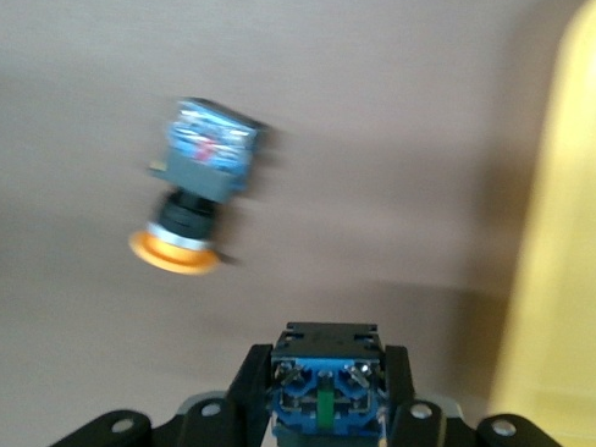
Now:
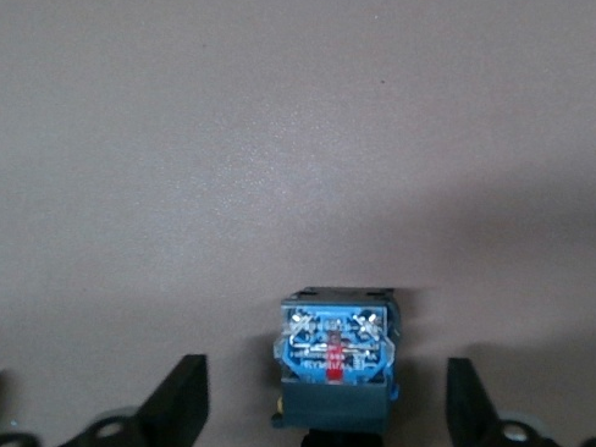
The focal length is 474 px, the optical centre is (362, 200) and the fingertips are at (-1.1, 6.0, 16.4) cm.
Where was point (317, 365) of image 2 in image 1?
[193, 147]
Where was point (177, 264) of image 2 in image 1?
[118, 41]
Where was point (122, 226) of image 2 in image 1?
out of view
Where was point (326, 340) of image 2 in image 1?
[205, 134]
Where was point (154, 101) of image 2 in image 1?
out of view
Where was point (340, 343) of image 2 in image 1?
[214, 140]
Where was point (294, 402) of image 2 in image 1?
[168, 164]
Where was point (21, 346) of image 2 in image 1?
out of view
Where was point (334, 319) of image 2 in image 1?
[216, 123]
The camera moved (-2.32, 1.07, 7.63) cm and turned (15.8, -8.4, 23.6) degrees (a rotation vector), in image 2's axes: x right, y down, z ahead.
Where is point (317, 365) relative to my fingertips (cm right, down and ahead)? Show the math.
Same point in image 1: (193, 147)
Lens distortion: small
Without the rotation = (193, 147) rotated by (-15.8, 8.4, -23.6) degrees = (283, 332)
Disparity in x = 283 - 317 = -34 px
Pixels from centre = 283 - 362 = -79 px
Depth = (focal length * move right - pixels from centre * move ahead) / disparity = (474 * (-2.32) - (-79) * 7.63) / (-34) = (-1099.68 - (-602.77)) / (-34) = -496.91 / (-34) = 14.6 cm
Right of the camera = (x - centre x) * depth / focal length = (317 - 362) * 14.6 / 474 = -1.4 cm
Down from the camera = (y - centre y) * depth / focal length = (365 - 200) * 14.6 / 474 = 5.1 cm
From the fingertips = (right, down, depth) - fingertips = (-1.4, 5.1, 14.6) - (-1.1, 6.0, 16.4) = (-0.3, -0.9, -1.8) cm
Is that point where the fingertips would close? maybe
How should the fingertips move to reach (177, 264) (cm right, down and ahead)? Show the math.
Same point in image 1: (118, 41)
Lens distortion: small, but the parallax is too slight for a reliable depth
Estimated depth ≈ 18.2 cm
Right of the camera = (x - centre x) * depth / focal length = (177 - 362) * 18.2 / 474 = -7.1 cm
Down from the camera = (y - centre y) * depth / focal length = (264 - 200) * 18.2 / 474 = 2.5 cm
From the fingertips = (right, down, depth) - fingertips = (-7.1, 2.5, 18.2) - (-1.1, 6.0, 16.4) = (-6.0, -3.5, 1.8) cm
Is that point where the fingertips would close? no
